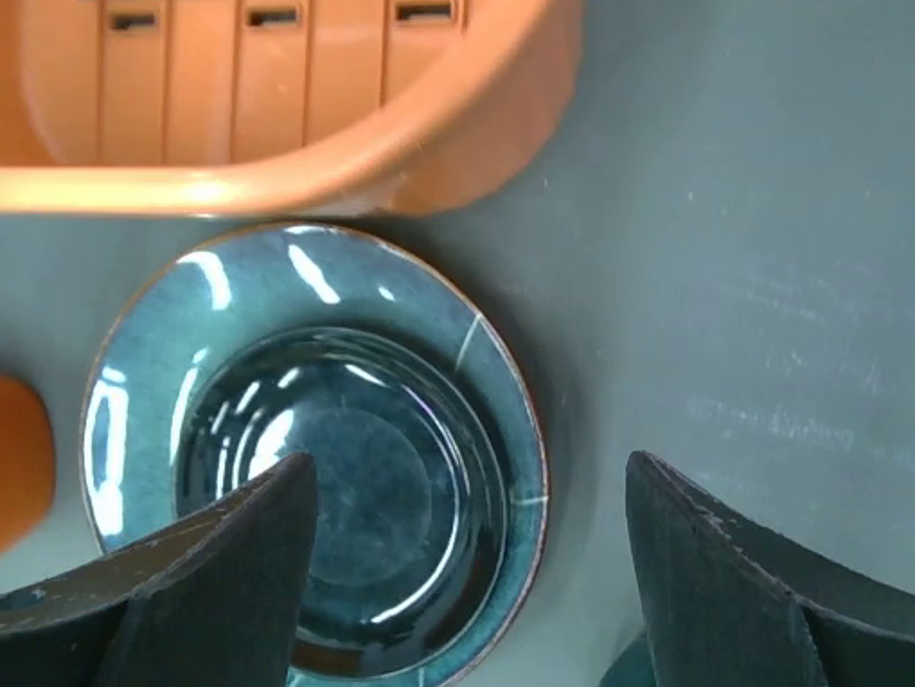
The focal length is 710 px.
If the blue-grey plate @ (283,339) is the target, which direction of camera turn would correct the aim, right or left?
Left.
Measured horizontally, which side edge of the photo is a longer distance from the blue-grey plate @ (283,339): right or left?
Right.
